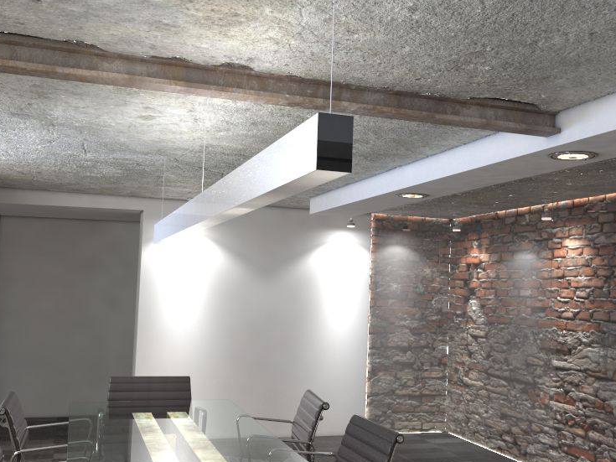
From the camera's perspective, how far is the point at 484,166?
355 cm

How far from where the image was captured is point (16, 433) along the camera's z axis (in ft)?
10.9

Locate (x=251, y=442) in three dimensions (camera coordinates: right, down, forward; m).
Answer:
(-0.25, 0.94, 3.30)

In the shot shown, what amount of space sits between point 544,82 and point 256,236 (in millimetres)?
4598

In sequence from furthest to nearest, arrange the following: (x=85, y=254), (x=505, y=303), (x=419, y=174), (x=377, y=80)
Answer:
(x=85, y=254)
(x=505, y=303)
(x=419, y=174)
(x=377, y=80)

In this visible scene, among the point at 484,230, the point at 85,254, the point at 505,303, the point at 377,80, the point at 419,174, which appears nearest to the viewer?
the point at 377,80

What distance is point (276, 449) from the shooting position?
318cm

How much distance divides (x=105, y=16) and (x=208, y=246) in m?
4.75

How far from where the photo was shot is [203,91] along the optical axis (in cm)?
258

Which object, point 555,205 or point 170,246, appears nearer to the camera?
point 555,205

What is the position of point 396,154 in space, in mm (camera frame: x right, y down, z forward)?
(488, -422, 4102)

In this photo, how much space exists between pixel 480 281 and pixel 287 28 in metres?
3.45

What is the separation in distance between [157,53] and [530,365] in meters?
3.19

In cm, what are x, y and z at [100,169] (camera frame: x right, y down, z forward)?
(-140, -41, 511)

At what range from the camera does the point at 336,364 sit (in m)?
7.11

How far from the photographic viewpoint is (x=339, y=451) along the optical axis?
3320 millimetres

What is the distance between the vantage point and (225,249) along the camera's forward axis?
6.87 metres

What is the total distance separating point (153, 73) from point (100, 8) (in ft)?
1.52

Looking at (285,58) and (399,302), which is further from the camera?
(399,302)

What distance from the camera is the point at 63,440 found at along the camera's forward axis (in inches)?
257

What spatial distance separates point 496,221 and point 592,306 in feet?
3.79

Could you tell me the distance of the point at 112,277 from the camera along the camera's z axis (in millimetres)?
7881

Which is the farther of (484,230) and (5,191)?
(5,191)
